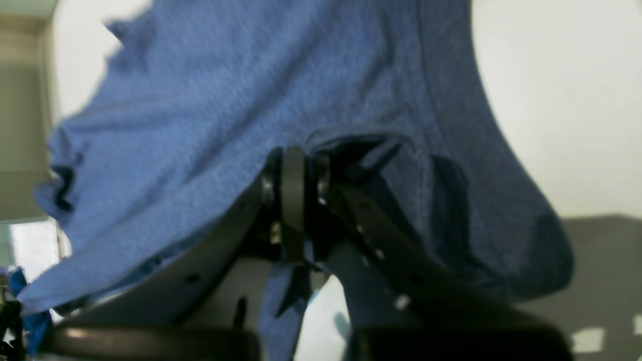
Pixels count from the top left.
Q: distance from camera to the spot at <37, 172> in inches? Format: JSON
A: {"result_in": 22}
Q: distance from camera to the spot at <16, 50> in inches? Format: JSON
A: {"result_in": 23}
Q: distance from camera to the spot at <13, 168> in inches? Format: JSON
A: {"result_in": 21}
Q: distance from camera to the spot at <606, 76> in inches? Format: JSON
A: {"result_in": 4}
